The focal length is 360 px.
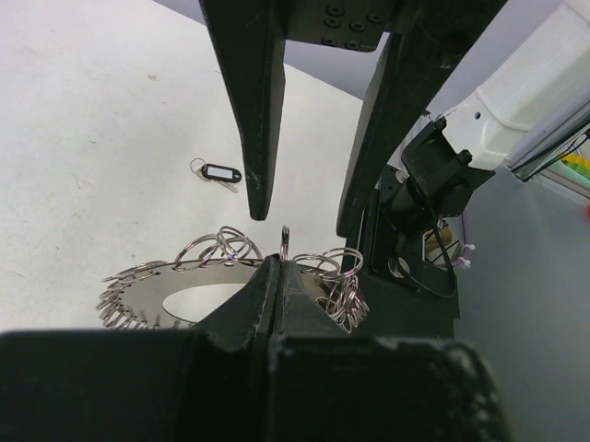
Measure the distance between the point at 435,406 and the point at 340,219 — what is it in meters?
0.113

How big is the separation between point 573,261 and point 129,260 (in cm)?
67.2

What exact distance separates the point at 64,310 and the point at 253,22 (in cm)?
29.8

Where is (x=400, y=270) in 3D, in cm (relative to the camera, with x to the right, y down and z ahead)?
(13.0, 5.4, 43.7)

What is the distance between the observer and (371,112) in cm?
11.5

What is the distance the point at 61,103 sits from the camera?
41.4 centimetres

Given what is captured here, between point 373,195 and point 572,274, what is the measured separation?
0.365 metres

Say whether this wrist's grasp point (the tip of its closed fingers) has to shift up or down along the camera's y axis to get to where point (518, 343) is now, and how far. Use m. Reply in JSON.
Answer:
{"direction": "down", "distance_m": 0.132}

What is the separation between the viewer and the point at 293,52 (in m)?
0.648

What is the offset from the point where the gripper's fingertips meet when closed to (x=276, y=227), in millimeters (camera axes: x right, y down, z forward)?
(-15, -14, 272)

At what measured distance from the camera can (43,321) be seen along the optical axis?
0.288 metres

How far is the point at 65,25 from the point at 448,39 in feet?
1.883

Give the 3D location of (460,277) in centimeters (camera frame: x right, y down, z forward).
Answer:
(22.3, 7.0, 48.0)

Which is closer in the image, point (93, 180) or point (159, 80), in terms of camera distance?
point (93, 180)

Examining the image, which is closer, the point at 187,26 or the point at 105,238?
the point at 105,238

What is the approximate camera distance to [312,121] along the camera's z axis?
0.558 meters

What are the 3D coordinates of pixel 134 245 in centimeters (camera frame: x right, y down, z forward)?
(-15.4, 2.0, 35.1)

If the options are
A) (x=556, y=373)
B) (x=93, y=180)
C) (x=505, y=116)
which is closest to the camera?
(x=505, y=116)

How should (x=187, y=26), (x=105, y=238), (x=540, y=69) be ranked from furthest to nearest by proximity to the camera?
1. (x=187, y=26)
2. (x=105, y=238)
3. (x=540, y=69)

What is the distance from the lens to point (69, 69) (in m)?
0.447

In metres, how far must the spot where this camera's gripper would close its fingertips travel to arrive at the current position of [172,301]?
0.216

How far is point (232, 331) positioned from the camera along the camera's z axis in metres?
0.077

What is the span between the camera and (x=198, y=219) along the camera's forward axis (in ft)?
1.285

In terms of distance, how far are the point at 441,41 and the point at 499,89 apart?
10.94 inches

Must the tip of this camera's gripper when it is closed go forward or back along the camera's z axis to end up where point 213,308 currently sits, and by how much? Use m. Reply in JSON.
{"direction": "forward", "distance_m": 0.194}

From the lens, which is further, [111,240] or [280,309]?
[111,240]

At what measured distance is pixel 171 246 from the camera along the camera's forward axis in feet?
1.191
